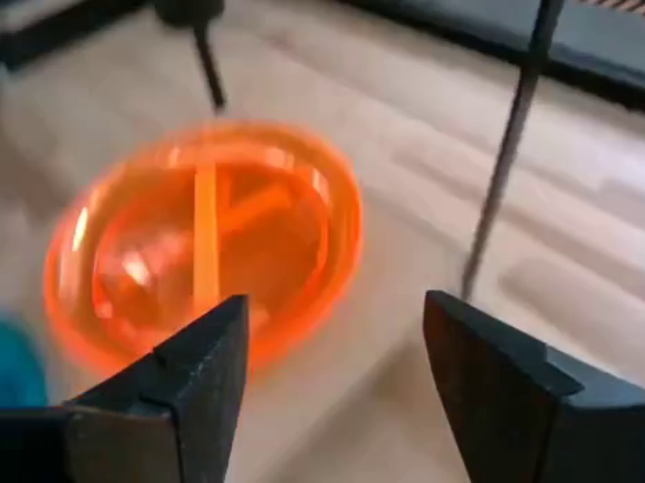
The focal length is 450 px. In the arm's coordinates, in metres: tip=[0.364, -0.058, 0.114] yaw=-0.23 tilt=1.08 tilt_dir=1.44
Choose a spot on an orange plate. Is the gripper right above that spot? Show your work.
Orange plate: pixel (203, 242)
Where the gripper would land: (370, 454)
Error right in the image ~ -0.071 m
Error up in the image ~ 0.089 m
Image right, in the arm's axes = (cos(yaw), sin(yaw)) = (cos(-0.23), sin(-0.23)) = (0.974, -0.228)
Image up, in the arm's axes = (-sin(yaw), cos(yaw)) = (0.228, 0.974)
Move = error right * image right + error up * image up = -0.071 * (0.974, -0.228) + 0.089 * (0.228, 0.974) = (-0.049, 0.103) m
New position = tip + move = (0.364, -0.058) + (-0.049, 0.103) = (0.315, 0.045) m
Length of the move = sqrt((-0.049)**2 + 0.103**2) = 0.114 m
Lined up (within 0.02 m)? 0.114 >= 0.02, so no
